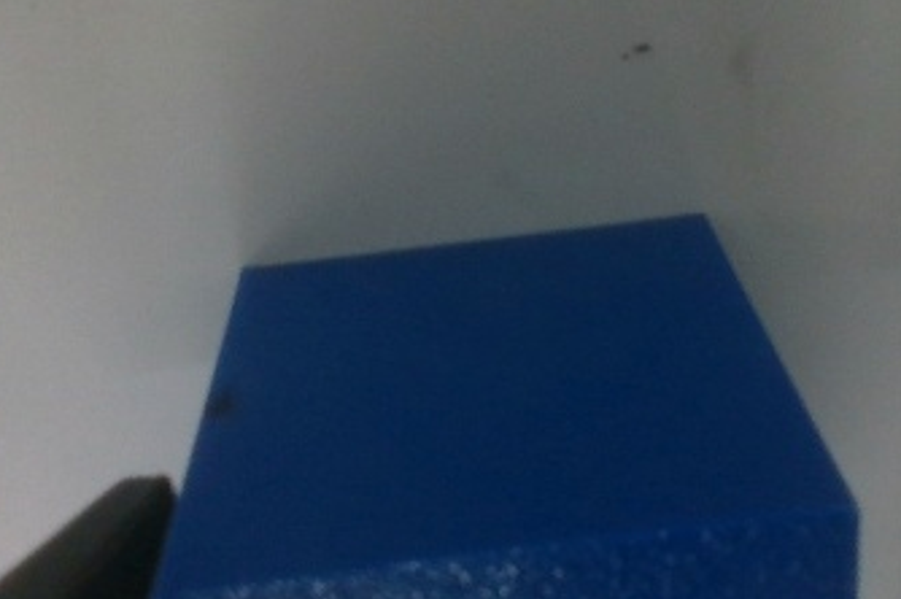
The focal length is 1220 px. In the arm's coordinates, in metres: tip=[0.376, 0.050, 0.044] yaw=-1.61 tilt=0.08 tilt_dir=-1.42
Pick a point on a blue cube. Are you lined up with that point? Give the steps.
Blue cube: at (508, 424)
Spot straight below the gripper: (575, 546)
Offset right in the picture ≈ -0.007 m
Offset up in the picture ≈ 0.021 m
Picture right, in the arm's axes = (cos(yaw), sin(yaw)) = (cos(-1.61), sin(-1.61)) = (-0.039, -0.999)
Picture up, in the arm's axes = (-sin(yaw), cos(yaw)) = (0.999, -0.039)
Move = offset right * picture right + offset up * picture up = -0.007 * (-0.039, -0.999) + 0.021 * (0.999, -0.039) = (0.021, 0.006) m
Goal = tip + move = (0.376, 0.050) + (0.021, 0.006) = (0.397, 0.056) m
Length of the move = sqrt(0.021^2 + 0.006^2) = 0.022 m
Lined up (within 0.02 m)? 0.022 >= 0.02, so no
